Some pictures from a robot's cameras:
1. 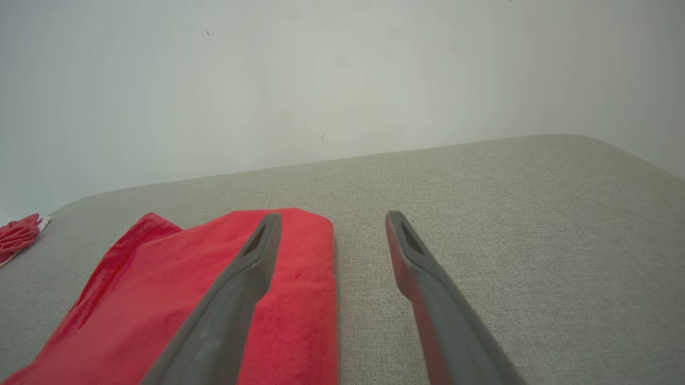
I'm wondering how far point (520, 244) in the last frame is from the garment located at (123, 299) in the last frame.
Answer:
Approx. 12.7 inches.
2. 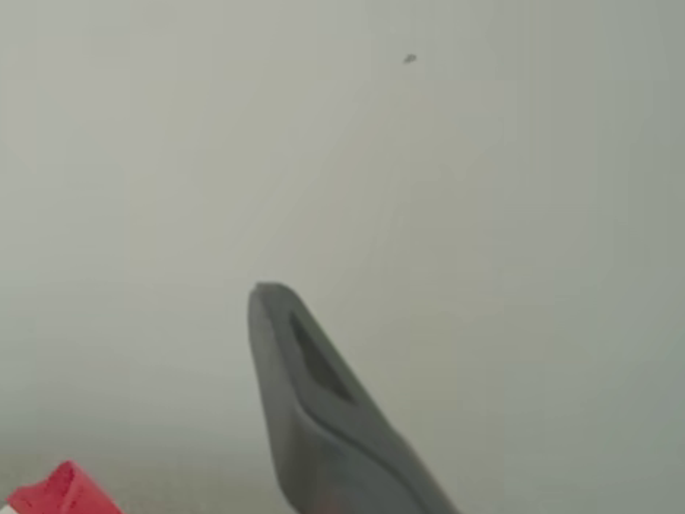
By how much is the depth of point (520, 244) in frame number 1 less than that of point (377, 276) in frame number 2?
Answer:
10.1 inches.
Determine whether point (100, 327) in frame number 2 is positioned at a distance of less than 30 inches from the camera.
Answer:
Yes.
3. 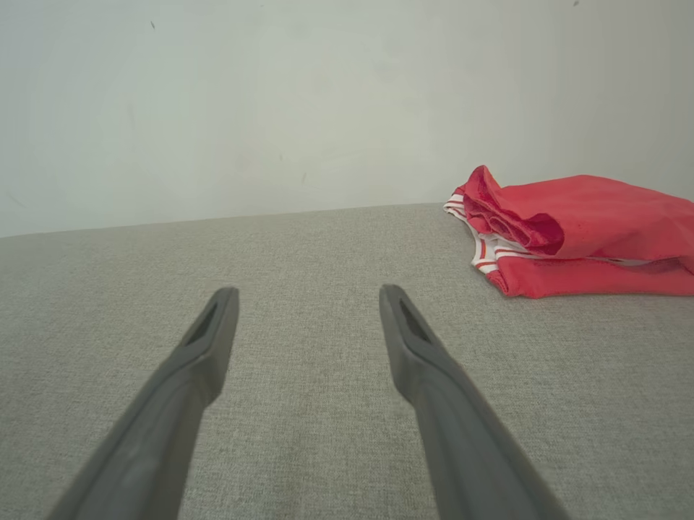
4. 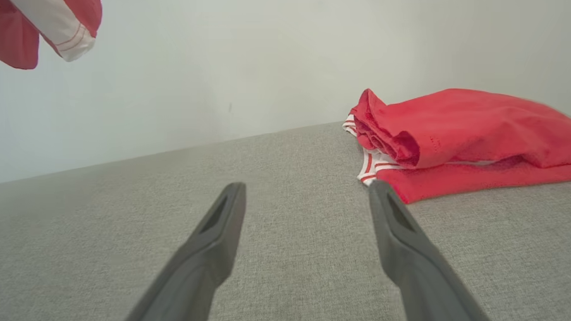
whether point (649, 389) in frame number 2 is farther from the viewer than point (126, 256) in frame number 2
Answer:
Yes.
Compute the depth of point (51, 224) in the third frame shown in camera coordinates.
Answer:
Approx. 26.1 inches.
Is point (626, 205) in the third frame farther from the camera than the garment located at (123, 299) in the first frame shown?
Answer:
Yes.
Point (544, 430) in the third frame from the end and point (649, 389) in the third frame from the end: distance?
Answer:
Approx. 2.9 inches.
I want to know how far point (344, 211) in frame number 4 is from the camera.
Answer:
Approx. 9.7 inches.
